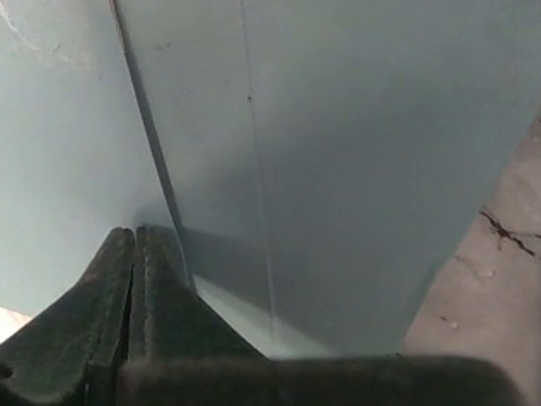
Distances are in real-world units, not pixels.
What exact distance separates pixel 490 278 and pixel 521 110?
0.102 ft

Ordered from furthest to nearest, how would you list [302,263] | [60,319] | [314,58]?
[302,263], [314,58], [60,319]

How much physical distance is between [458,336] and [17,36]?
0.11 m

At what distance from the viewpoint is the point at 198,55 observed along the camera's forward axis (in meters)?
0.12

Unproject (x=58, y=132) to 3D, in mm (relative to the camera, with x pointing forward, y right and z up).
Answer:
(145, -48, 16)

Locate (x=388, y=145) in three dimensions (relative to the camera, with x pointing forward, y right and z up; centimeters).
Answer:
(11.4, 1.9, 1.0)

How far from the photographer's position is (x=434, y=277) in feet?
0.41

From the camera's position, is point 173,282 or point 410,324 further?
point 410,324

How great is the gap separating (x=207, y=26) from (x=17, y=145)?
6.4cm

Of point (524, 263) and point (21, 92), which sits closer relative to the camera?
point (524, 263)

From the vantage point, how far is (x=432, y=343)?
0.13 m

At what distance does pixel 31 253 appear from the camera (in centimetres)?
17.3

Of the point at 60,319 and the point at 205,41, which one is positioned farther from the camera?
the point at 205,41

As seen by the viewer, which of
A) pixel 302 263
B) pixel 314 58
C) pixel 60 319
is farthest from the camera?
pixel 302 263

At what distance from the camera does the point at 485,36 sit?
0.10 m

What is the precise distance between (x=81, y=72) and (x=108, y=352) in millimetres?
73

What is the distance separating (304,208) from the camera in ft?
0.42

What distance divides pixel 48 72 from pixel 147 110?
0.03 metres

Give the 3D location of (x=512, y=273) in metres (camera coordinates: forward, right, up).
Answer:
(0.117, 0.039, -0.011)

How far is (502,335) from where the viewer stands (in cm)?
12.4

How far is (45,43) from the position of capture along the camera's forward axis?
134 mm

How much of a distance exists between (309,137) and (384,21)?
2.5cm

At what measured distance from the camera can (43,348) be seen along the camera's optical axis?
0.08 meters
